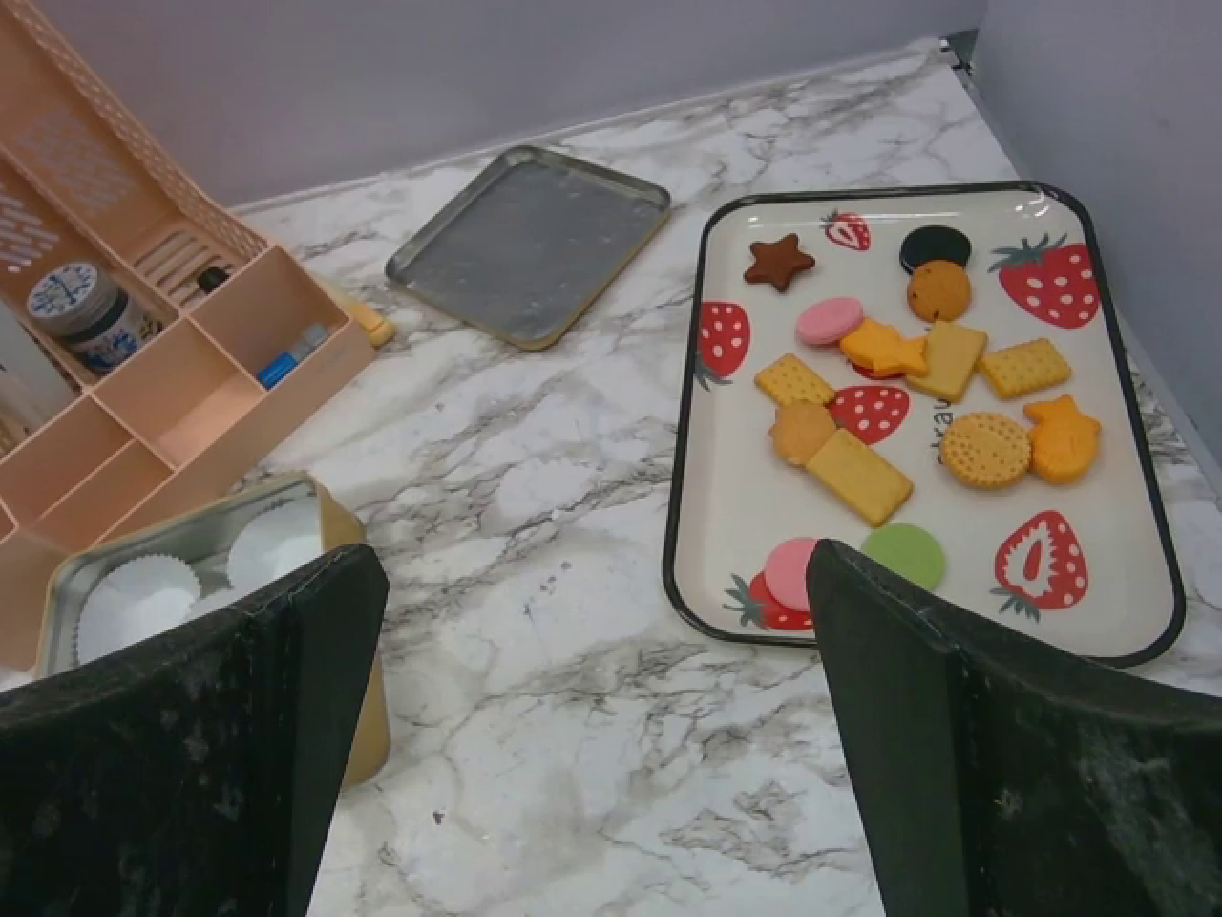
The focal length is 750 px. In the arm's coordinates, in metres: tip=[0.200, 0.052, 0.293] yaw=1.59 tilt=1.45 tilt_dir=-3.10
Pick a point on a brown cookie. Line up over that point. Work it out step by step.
Brown cookie: at (940, 287)
Going straight down, the gripper lands at: (718, 800)
Error right in the image ≈ 0.177 m
Error up in the image ≈ 0.306 m
Image right, in the arm's axes = (cos(yaw), sin(yaw)) = (cos(1.59), sin(1.59)) = (-0.019, 1.000)
Image up, in the arm's axes = (-sin(yaw), cos(yaw)) = (-1.000, -0.019)
Move = error right · image right + error up · image up = 0.177 · (-0.019, 1.000) + 0.306 · (-1.000, -0.019) = (-0.309, 0.171) m
New position = tip + move = (0.200, 0.052) + (-0.309, 0.171) = (-0.109, 0.223) m
Length of the move = √((-0.309)² + 0.171²) = 0.353 m
Already lined up (within 0.02 m)? 0.353 ≥ 0.02, so no
